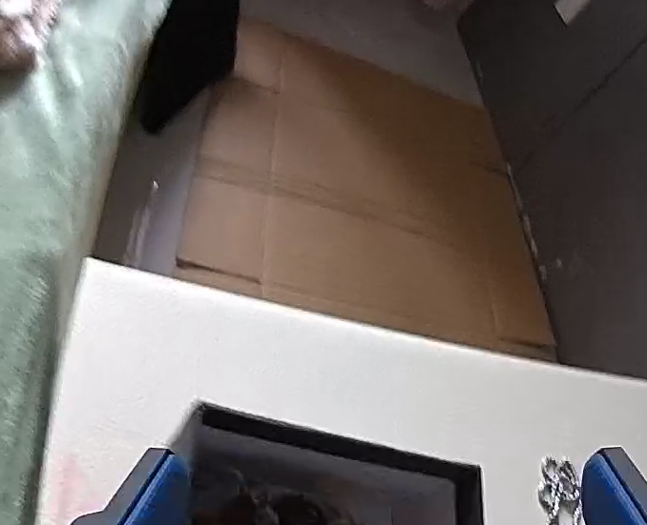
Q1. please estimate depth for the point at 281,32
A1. 123.9 centimetres

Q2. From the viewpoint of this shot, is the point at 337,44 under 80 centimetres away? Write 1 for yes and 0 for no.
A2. 0

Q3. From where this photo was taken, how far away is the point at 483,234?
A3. 111.4 centimetres

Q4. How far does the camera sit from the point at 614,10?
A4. 103.8 centimetres

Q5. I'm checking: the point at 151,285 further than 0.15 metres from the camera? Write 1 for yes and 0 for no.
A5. 1

